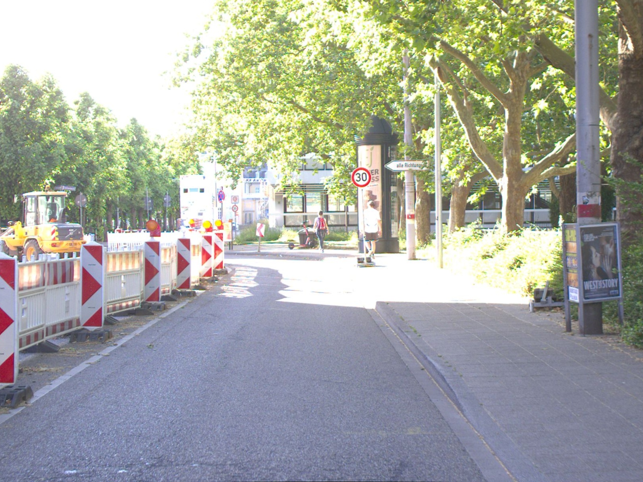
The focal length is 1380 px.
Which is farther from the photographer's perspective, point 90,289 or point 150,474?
point 90,289

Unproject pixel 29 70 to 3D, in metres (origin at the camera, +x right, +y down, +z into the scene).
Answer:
(-14.81, -8.62, 69.90)

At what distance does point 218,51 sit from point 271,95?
2652 mm

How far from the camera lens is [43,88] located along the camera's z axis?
69.9 m

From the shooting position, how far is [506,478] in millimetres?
8318

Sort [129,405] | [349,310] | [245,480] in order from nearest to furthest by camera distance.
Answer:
[245,480] → [129,405] → [349,310]

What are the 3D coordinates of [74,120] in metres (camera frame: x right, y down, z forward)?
(-13.91, -6.76, 77.69)

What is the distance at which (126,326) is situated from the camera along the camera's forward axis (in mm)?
19742

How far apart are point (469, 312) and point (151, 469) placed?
502 inches

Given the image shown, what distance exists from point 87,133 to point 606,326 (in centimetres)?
6440

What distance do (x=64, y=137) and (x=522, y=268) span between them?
156ft

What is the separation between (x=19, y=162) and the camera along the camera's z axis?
6718 cm

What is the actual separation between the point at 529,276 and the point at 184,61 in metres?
29.8

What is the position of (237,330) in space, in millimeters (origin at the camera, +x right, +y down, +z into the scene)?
(-1194, 1266, 19513)

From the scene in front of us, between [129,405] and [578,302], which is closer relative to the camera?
[129,405]

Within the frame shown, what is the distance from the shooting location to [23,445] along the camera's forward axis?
9551 mm

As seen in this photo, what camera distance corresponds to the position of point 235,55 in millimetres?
48759

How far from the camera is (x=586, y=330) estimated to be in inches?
650

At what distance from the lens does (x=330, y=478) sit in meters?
8.29

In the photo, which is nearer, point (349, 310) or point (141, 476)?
point (141, 476)

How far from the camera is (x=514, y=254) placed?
2649 centimetres

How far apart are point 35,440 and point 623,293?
7999 millimetres

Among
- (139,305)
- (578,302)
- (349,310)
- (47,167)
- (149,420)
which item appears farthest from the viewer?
(47,167)
